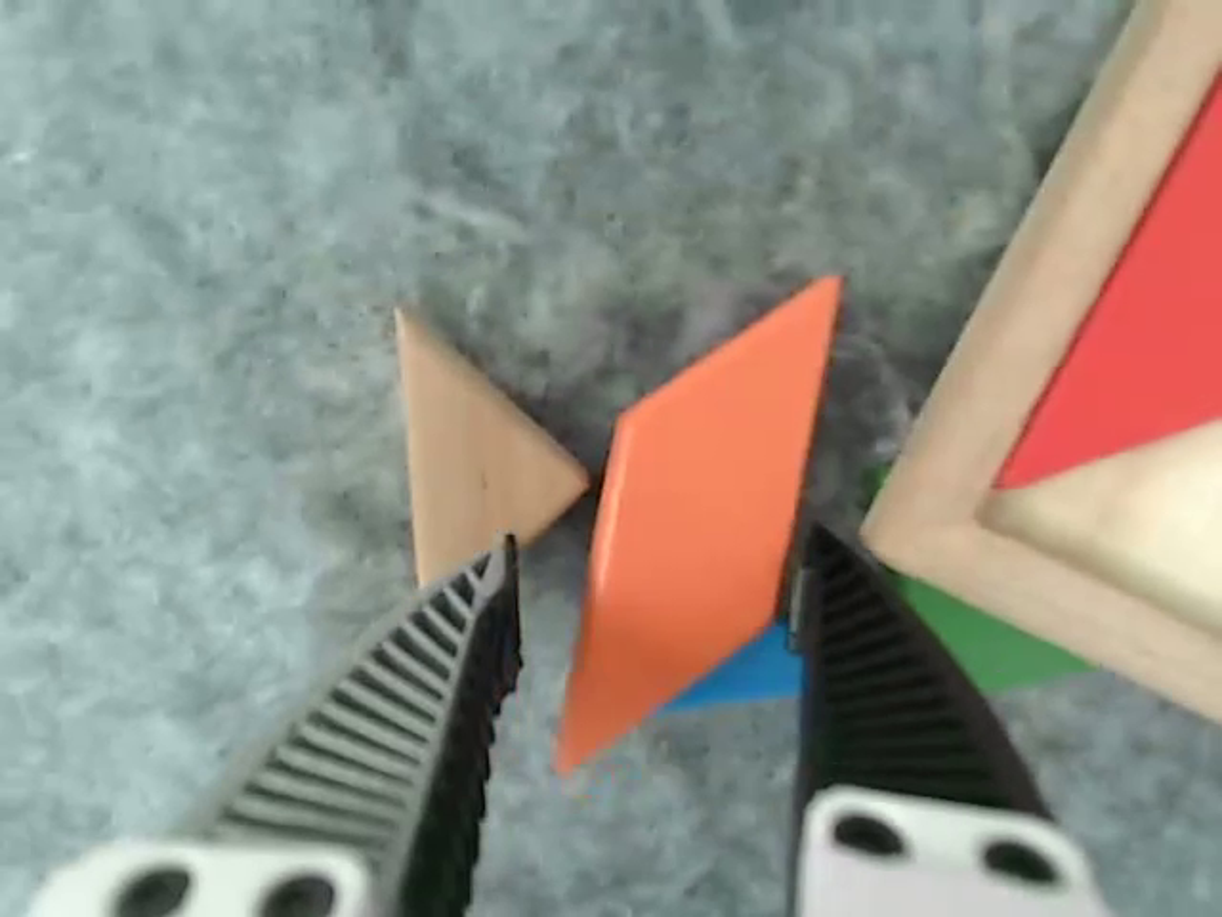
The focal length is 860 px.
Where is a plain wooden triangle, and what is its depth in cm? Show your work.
Location: (468, 461)
Edge pixels: (406, 448), (551, 436)
Size in the image = sqrt((551 - 406)^2 + (448 - 436)^2) = 145 px
True size: about 2.0 cm
Depth = focal length * true size / size in the image = 860 * 2.0 / 145 = 11.9 cm
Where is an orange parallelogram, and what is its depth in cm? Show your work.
Location: (697, 518)
Edge pixels: (600, 506), (789, 544)
Size in the image = sqrt((789 - 600)^2 + (544 - 506)^2) = 193 px
True size: about 2.6 cm
Depth = focal length * true size / size in the image = 860 * 2.6 / 193 = 11.6 cm
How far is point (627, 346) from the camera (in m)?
0.126
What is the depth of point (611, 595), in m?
0.116
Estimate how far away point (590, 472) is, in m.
0.129
